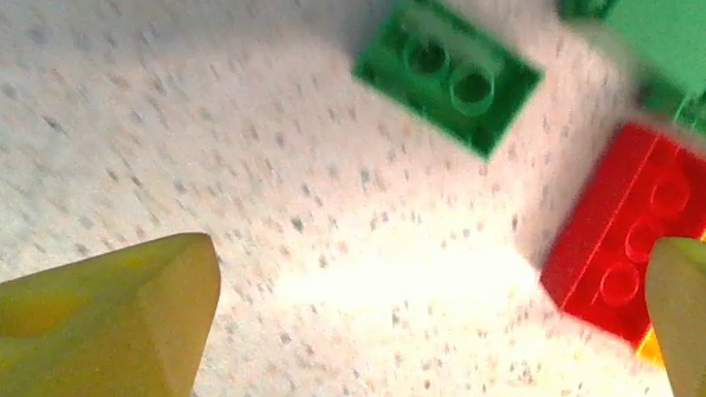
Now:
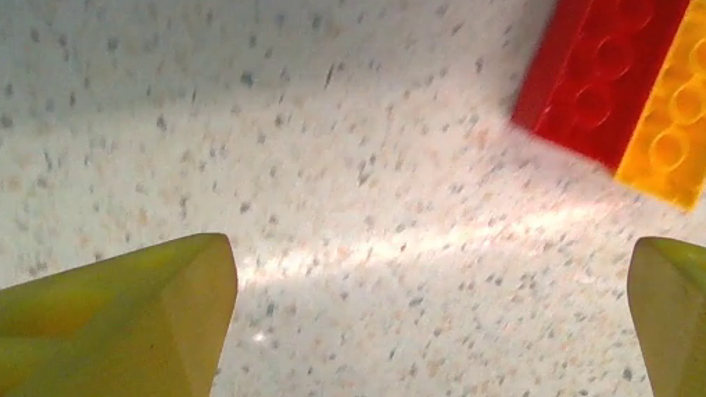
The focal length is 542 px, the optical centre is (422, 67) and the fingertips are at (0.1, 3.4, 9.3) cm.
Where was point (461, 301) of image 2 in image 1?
out of view
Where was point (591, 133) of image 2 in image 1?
[617, 310]
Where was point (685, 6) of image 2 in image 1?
out of view
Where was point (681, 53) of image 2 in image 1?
out of view
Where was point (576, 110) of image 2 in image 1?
[604, 287]
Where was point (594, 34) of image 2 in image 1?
[630, 212]
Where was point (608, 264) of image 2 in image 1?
out of view
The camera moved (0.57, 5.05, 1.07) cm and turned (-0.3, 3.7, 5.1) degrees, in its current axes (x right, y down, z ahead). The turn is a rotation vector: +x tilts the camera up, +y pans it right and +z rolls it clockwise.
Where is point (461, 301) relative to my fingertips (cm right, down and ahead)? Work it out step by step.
Same point in image 1: out of view, so can't triangulate
Depth by eye ≈ 18.4 cm
Right of the camera = (x − centre x) × depth ÷ focal length = (461 − 422) × 18.4 ÷ 542 = 1.3 cm
Down from the camera = (y − centre y) × depth ÷ focal length = (301 − 67) × 18.4 ÷ 542 = 7.9 cm
From the fingertips = (right, down, depth) − fingertips = (1.3, 7.9, 18.4) − (0.1, 3.4, 9.3) = (1.2, 4.5, 9.1) cm
Would the fingertips close on that exact spot? no
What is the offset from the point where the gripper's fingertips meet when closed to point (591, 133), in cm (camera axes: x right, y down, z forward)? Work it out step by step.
Same point in image 1: (617, 310)
Lens distortion: small
Corrected for the turn = (617, 310) rotated by (0.3, -3.7, -5.1) degrees = (598, 285)
Shift in y = 285 − 133 = 152 px
Pixels from centre = 285 − 67 = 218 px
Depth = (focal length × move down − pixels from centre × move ahead) ÷ shift = (542 × 5.05 − 218 × 1.07) ÷ 152 = (2737.1 − 233.26) ÷ 152 = 2503.84 ÷ 152 = 16.5 cm
Right of the camera = (x − centre x) × depth ÷ focal length = (591 − 422) × 16.5 ÷ 542 = 5.1 cm
Down from the camera = (y − centre y) × depth ÷ focal length = (133 − 67) × 16.5 ÷ 542 = 2.0 cm
From the fingertips = (right, down, depth) − fingertips = (5.1, 2.0, 16.5) − (0.1, 3.4, 9.3) = (5.0, -1.4, 7.2) cm
Would the fingertips close on that exact spot? no
